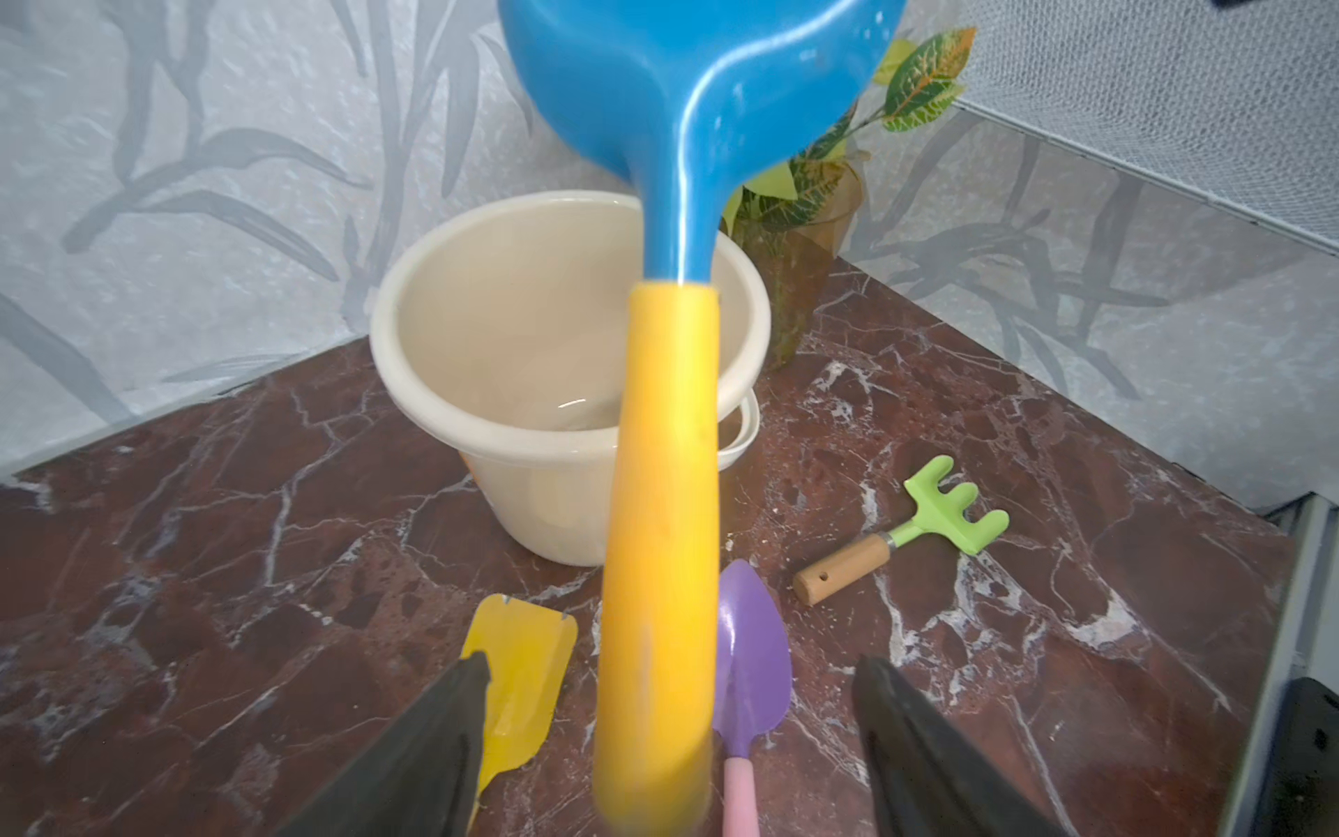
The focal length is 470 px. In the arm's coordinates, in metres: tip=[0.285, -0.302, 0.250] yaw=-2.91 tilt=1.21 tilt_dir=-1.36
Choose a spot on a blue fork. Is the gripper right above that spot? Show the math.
Blue fork: pixel (664, 507)
Where the gripper would land: (667, 681)
Offset right in the picture: about -0.003 m
Offset up in the picture: about 0.016 m
Picture right, in the arm's axes = (cos(yaw), sin(yaw)) = (cos(-2.91), sin(-2.91)) = (-0.973, -0.230)
Picture up, in the arm's axes = (-sin(yaw), cos(yaw)) = (0.230, -0.973)
Move = offset right * picture right + offset up * picture up = -0.003 * (-0.973, -0.230) + 0.016 * (0.230, -0.973) = (0.007, -0.015) m
Target = tip + move = (0.285, -0.302) + (0.007, -0.015) = (0.292, -0.317) m
Length of the move = sqrt(0.007^2 + (-0.015)^2) = 0.017 m
Lined up (within 0.02 m)? 0.017 < 0.02, so yes
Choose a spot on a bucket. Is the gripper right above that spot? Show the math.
Bucket: pixel (535, 500)
Where the gripper would land: (667, 681)
Offset right in the picture: about -0.065 m
Offset up in the picture: about 0.115 m
Picture right, in the arm's axes = (cos(yaw), sin(yaw)) = (cos(-2.91), sin(-2.91)) = (-0.973, -0.230)
Picture up, in the arm's axes = (-sin(yaw), cos(yaw)) = (0.230, -0.973)
Move = offset right * picture right + offset up * picture up = -0.065 * (-0.973, -0.230) + 0.115 * (0.230, -0.973) = (0.090, -0.097) m
Target = tip + move = (0.285, -0.302) + (0.090, -0.097) = (0.375, -0.399) m
Length of the move = sqrt(0.090^2 + (-0.097)^2) = 0.132 m
Lined up (within 0.02 m)? 0.132 >= 0.02, so no
